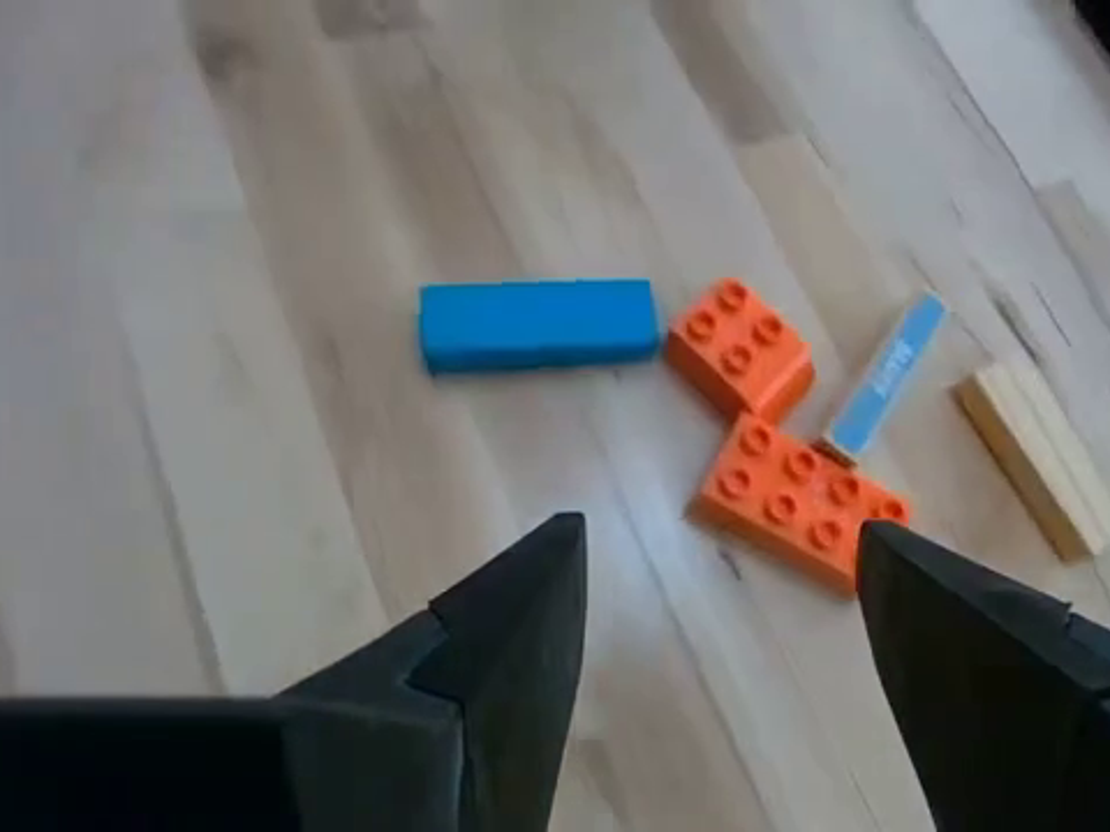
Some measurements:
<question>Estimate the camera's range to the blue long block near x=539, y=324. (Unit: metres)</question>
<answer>The depth is 0.24 m.</answer>
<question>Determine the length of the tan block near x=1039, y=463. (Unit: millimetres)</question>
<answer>I'd say 74 mm.</answer>
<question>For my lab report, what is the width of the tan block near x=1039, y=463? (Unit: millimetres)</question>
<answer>The tan block near x=1039, y=463: about 29 mm.</answer>
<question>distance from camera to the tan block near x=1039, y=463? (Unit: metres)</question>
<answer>About 0.26 m.</answer>
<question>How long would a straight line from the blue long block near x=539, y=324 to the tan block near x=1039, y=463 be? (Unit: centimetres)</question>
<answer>Around 18 cm, point to point.</answer>
